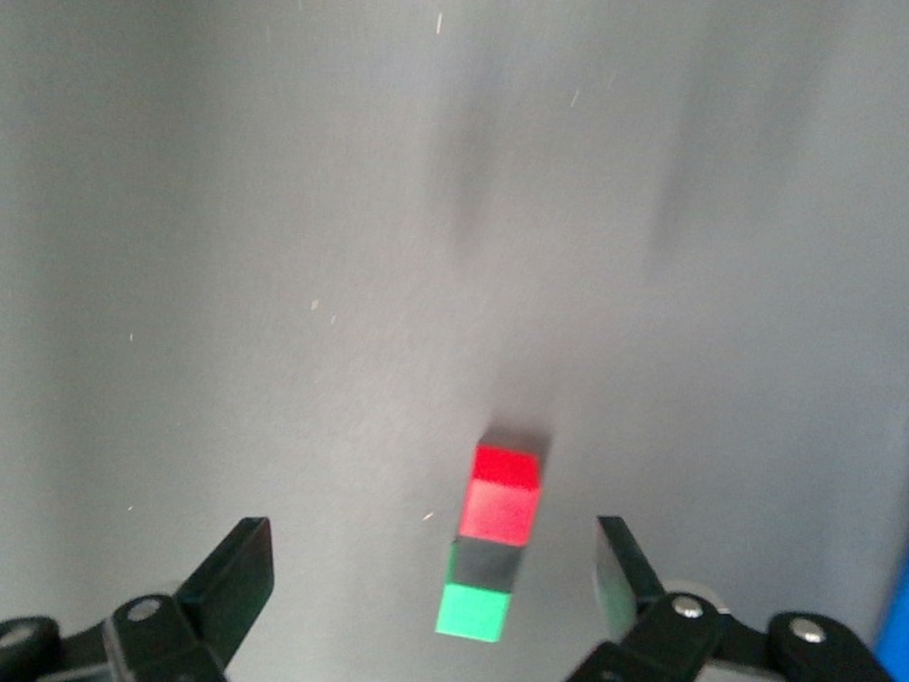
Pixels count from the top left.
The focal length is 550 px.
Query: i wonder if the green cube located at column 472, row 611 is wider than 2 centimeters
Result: Yes.
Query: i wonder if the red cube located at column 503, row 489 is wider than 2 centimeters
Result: Yes.
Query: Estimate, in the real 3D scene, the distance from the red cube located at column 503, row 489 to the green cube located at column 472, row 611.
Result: 9.2 centimeters.
